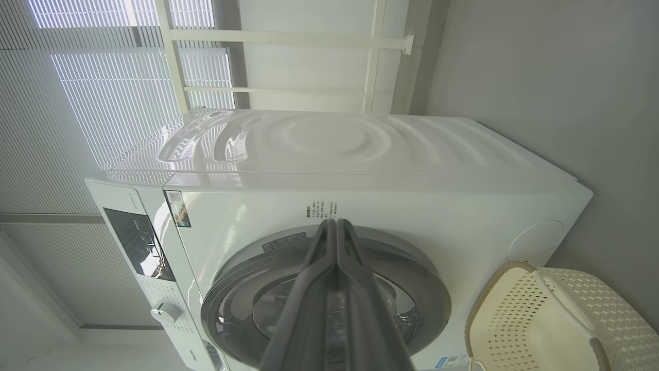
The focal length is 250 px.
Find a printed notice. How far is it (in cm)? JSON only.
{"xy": [323, 209], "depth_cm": 36.6}
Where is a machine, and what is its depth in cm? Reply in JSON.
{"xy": [216, 197], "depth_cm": 34.9}
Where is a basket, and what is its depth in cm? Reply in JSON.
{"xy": [552, 322], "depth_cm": 46.7}
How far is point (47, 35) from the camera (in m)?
0.94
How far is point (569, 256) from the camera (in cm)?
43.7
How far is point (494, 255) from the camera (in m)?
0.44
